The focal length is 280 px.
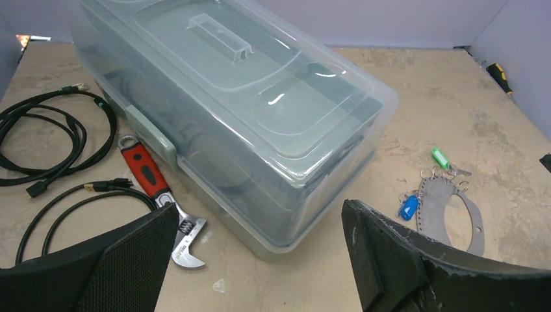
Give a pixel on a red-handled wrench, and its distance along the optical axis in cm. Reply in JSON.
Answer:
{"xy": [153, 185], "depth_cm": 41.2}

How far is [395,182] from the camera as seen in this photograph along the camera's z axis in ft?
1.65

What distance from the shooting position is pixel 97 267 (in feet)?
0.25

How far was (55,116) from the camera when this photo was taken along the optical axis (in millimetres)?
470

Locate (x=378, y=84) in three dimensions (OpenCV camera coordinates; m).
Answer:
(0.111, -0.084, 0.313)

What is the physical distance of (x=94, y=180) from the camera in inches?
16.40

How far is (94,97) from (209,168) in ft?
1.15

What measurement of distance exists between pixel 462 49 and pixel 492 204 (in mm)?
584

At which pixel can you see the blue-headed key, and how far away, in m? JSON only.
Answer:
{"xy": [410, 205], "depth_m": 0.468}

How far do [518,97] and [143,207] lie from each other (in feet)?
3.11

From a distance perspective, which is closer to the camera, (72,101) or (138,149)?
(138,149)

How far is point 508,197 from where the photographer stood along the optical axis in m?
0.52

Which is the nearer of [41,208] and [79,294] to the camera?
[79,294]

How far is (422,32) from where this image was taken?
78.6 centimetres

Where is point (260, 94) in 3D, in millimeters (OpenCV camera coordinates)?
(-19, -62, 273)

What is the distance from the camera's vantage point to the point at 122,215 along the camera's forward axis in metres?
0.40

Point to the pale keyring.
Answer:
(449, 210)

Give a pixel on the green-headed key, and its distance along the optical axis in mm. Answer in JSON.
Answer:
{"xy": [440, 158], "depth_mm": 539}

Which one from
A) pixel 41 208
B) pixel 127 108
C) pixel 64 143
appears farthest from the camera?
pixel 64 143

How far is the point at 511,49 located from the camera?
0.76m

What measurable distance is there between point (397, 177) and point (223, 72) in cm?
37.5
